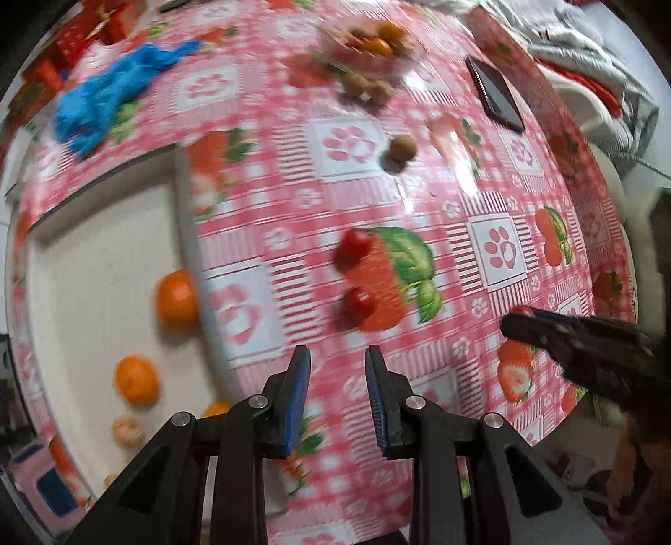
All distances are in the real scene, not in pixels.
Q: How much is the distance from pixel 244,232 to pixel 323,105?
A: 0.149 metres.
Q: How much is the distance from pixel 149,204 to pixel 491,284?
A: 0.314 metres.
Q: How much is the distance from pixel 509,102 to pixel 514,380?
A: 0.394 metres.
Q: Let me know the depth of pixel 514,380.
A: 0.210 metres.
